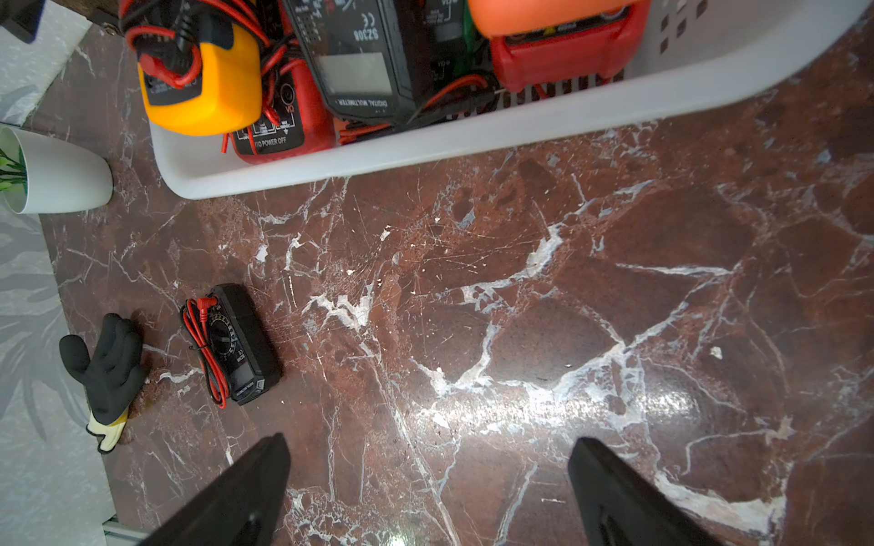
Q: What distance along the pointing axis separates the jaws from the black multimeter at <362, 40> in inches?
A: approximately 4.2 inches
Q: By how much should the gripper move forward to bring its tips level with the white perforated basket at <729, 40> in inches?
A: approximately 2.3 inches
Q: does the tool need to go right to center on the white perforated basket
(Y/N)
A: Y
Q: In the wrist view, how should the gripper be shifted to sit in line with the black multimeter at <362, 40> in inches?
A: 1.2 inches to the left, 4.5 inches up
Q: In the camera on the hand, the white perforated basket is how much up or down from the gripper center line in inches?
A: 4.2 inches up
